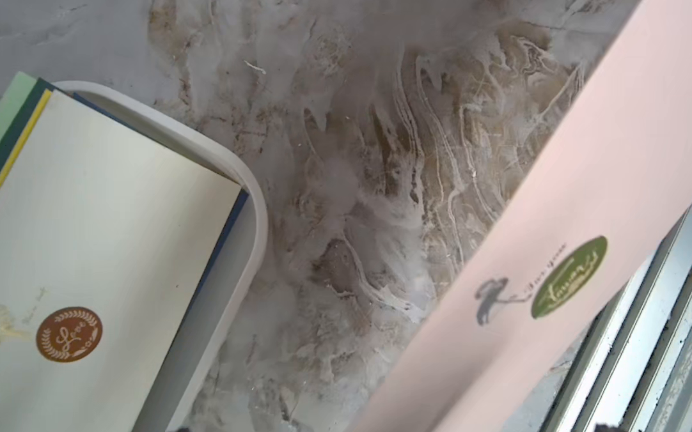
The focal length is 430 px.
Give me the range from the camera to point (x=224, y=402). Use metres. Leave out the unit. 0.298
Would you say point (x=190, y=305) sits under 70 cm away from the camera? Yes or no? yes
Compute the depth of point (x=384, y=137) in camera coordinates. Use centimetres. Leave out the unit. 31.9
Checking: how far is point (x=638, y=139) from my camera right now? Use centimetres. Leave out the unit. 9.6
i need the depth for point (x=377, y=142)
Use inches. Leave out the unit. 12.5
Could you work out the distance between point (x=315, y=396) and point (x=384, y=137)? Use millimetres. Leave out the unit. 177
